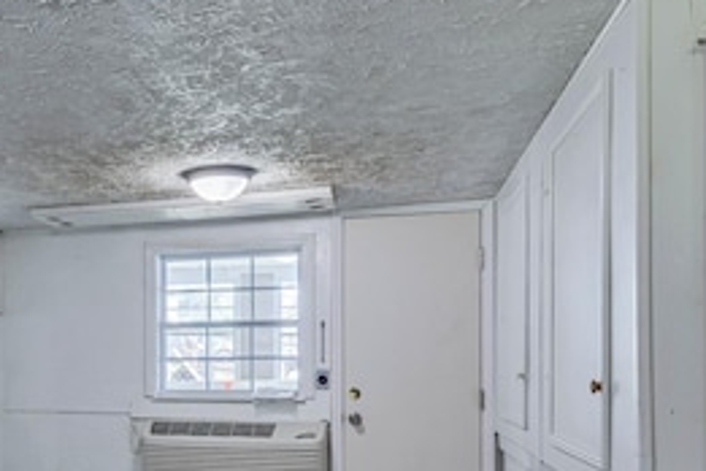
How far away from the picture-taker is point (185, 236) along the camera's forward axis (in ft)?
15.1

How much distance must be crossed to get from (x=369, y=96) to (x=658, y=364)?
125 cm

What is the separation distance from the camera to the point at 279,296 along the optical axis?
4594mm

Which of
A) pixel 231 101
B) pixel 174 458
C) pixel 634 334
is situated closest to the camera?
pixel 634 334

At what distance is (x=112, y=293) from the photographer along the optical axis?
4619mm

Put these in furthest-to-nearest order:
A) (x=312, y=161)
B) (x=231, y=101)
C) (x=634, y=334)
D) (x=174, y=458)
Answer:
1. (x=174, y=458)
2. (x=312, y=161)
3. (x=231, y=101)
4. (x=634, y=334)

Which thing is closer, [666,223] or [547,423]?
[666,223]

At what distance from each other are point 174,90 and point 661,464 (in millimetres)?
1693

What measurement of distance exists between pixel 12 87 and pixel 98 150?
2.42 ft

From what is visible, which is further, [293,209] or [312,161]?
[293,209]

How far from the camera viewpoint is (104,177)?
3460 mm

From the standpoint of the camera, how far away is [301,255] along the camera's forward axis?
458 centimetres

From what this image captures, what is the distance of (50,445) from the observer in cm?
451

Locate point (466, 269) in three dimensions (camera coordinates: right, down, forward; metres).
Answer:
(0.57, 0.21, 4.42)

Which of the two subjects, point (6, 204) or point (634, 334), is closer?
point (634, 334)

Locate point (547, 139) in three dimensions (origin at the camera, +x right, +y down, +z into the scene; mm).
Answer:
(628, -305, 2994)

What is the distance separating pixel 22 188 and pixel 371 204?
1893 millimetres

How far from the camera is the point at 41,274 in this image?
15.3ft

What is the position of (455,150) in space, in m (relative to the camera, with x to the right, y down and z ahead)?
(0.38, -0.33, 3.44)

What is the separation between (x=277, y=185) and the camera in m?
3.84

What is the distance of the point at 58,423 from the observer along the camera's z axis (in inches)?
179

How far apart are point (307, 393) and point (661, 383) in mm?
2726

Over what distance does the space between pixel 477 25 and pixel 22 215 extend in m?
2.97
